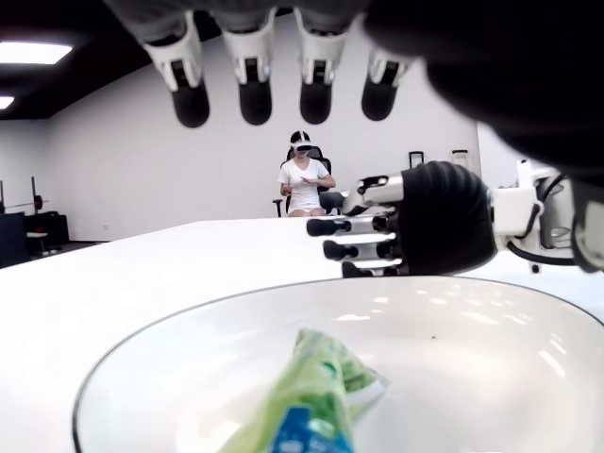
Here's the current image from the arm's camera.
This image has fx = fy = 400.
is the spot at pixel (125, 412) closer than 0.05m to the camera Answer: nope
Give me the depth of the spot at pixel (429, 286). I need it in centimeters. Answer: 18.1cm
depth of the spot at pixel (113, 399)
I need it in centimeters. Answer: 10.1cm
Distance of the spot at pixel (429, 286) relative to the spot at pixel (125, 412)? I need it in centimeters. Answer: 14.4cm
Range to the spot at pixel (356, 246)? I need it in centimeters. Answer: 24.9cm
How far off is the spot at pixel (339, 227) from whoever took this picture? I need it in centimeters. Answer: 24.8cm
